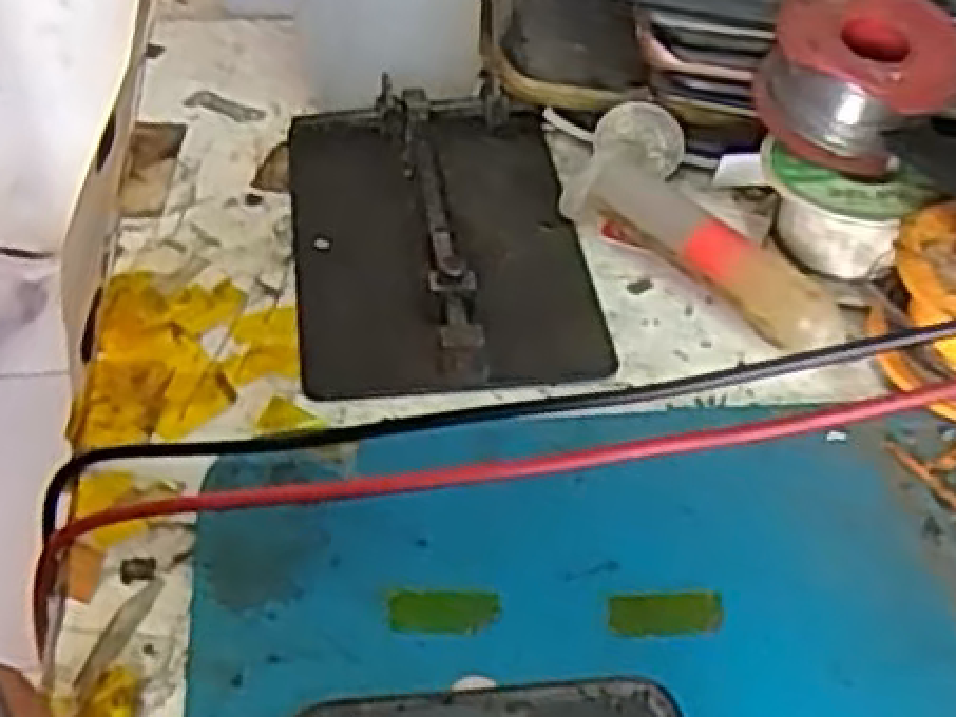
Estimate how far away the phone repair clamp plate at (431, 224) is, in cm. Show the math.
Opposite edges: (294, 288), (597, 290)
Physical size ≈ 8.5 cm
Apparent size = √((597 − 294)² + (290 − 288)²) = 303 px
Focal length ≈ 1280 px
Distance from the camera = focal length × physical size / apparent size = 1280 × 8.5 / 303 = 35.9 cm
